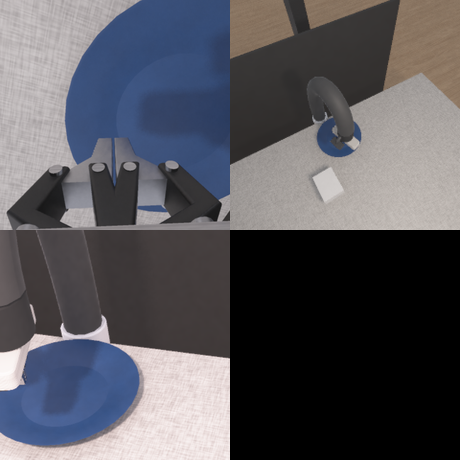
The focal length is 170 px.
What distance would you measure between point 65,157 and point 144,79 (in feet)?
0.437

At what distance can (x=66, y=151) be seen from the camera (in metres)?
0.211

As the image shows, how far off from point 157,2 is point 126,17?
0.028 meters

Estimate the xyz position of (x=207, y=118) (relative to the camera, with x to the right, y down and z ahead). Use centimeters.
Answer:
(11.1, 0.5, 20.4)

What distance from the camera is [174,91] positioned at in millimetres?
188

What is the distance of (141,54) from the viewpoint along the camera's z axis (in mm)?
168

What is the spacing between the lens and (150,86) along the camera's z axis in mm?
185

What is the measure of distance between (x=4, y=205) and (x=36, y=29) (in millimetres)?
230

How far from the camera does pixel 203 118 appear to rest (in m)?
0.203

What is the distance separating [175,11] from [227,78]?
97 mm

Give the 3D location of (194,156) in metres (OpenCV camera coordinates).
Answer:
(0.104, 0.054, 0.222)

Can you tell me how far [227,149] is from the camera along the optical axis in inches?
8.58

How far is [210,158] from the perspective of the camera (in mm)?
223

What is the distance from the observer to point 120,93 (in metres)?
0.184

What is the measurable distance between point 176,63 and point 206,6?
5.4cm

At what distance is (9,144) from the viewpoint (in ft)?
0.662

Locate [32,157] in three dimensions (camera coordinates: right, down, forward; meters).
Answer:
(-0.101, 0.053, 0.211)

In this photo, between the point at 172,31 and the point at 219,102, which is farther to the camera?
the point at 219,102

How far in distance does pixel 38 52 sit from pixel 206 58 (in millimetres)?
173
